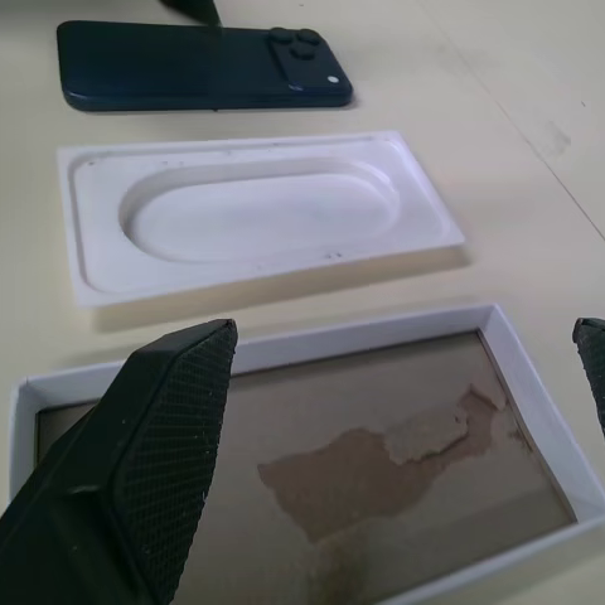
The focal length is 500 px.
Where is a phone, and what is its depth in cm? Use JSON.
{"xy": [272, 76], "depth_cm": 29.5}
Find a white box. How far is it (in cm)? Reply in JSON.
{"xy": [80, 385], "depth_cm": 16.0}
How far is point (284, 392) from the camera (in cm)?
18.8
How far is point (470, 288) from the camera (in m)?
0.246
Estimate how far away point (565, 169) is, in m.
0.335
